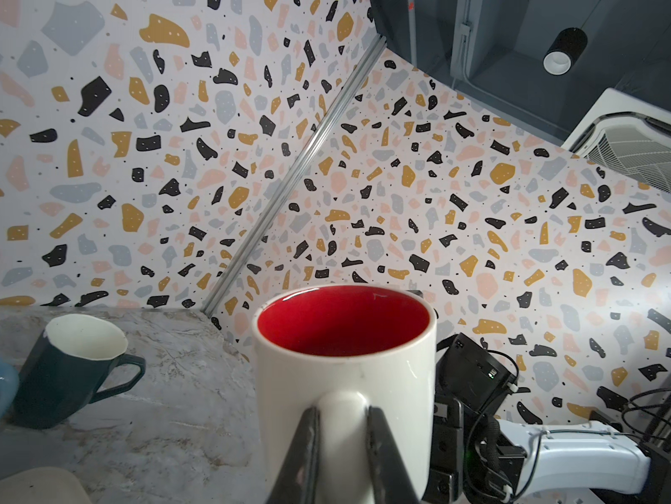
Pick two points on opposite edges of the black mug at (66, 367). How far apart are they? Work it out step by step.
True size ≈ 10.1 cm
Endpoints: (46, 326), (84, 405)
Size in the image = √((84 − 46)² + (405 − 326)²) = 88 px
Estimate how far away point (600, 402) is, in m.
0.639
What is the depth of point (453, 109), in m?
0.833
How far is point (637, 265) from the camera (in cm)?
66.2
